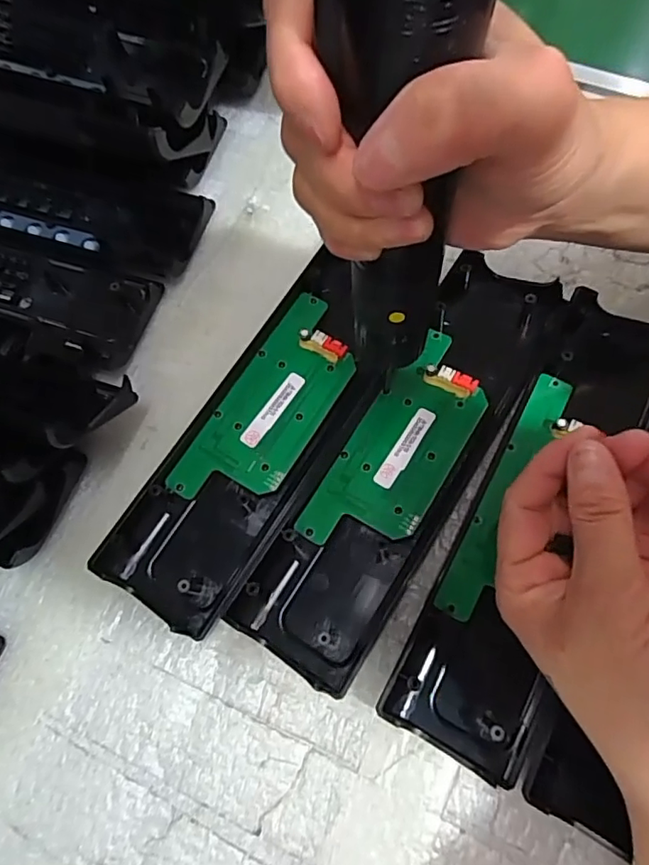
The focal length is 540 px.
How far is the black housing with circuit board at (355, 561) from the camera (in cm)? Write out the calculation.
Edges: (510, 278), (283, 662)
Real size: about 24.0 cm
Apparent size = sqrt((510 - 283)^2 + (662 - 278)^2) = 446 px
Distance from the camera = focal length * real size / apparent size = 540 * 24.0 / 446 = 29.1 cm
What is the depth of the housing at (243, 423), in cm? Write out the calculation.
Edges: (349, 270), (117, 586)
Real size: about 21.5 cm
Apparent size = sqrt((349 - 117)^2 + (586 - 270)^2) = 392 px
Distance from the camera = focal length * real size / apparent size = 540 * 21.5 / 392 = 29.6 cm
